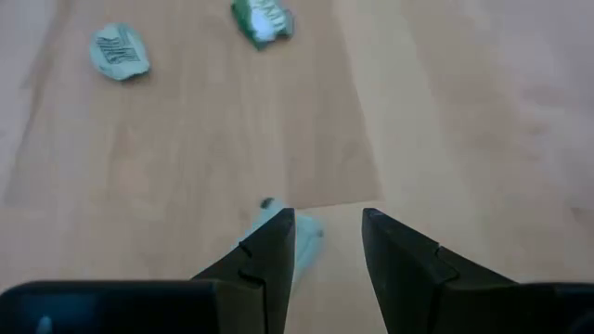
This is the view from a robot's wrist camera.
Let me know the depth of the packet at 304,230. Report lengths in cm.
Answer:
14.2 cm
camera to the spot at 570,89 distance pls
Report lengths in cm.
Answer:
18.2 cm
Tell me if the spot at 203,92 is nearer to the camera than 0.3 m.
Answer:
yes
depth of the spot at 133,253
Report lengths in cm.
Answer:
13.6 cm
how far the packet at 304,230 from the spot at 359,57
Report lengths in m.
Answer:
0.117 m
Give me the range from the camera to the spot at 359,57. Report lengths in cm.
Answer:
19.0 cm
